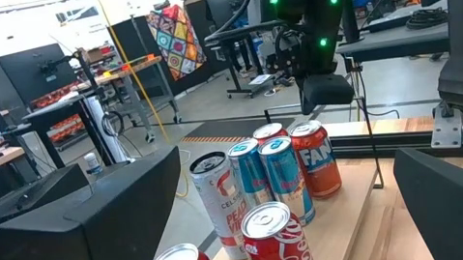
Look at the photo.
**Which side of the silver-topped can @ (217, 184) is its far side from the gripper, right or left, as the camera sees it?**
left

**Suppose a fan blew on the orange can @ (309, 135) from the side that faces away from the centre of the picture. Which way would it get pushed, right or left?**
left

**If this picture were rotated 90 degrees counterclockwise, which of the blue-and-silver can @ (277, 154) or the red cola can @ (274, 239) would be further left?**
the blue-and-silver can

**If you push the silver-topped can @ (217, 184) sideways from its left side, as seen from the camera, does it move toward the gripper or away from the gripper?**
toward the gripper

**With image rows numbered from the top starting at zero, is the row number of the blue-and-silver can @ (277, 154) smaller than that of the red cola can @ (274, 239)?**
yes

